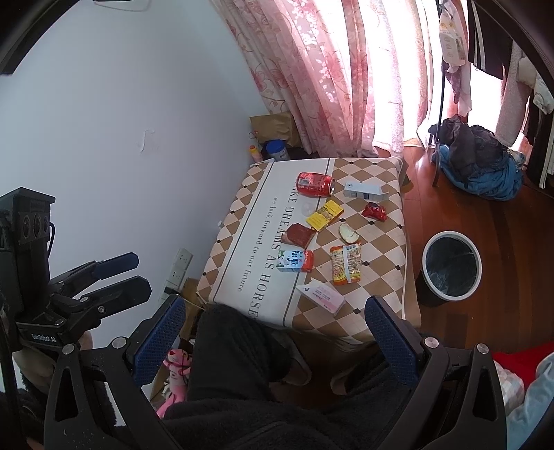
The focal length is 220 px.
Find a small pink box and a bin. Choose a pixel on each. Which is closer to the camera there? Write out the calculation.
Small pink box: at (322, 295), depth ≈ 44.9 cm
Bin: at (452, 265), depth ≈ 62.3 cm
Depths: 44.9 < 62.3
Closer: small pink box
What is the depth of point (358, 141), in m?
1.129
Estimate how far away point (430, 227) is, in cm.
85.7
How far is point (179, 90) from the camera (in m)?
0.764
